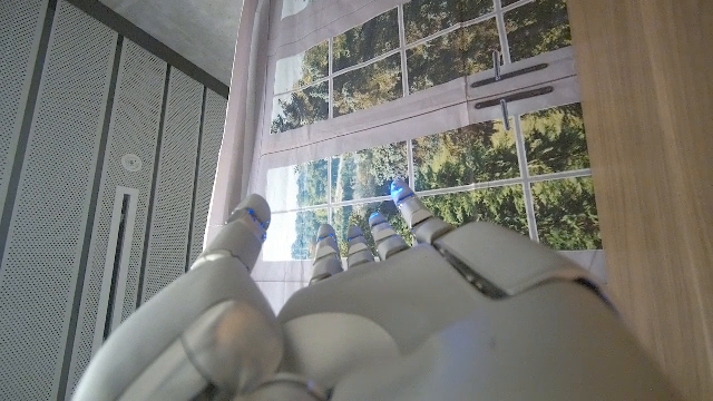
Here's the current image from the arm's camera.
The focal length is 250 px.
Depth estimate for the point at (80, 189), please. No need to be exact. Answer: That's 95 cm.
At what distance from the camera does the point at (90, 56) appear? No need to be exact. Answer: Estimated at 102 cm.
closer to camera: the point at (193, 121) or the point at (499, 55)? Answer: Looks like the point at (499, 55).
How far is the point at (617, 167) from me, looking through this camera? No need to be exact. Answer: 33 cm.
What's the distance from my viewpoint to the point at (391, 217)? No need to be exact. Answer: Approximately 52 cm.
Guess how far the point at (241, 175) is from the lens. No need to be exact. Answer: Maybe 72 cm.
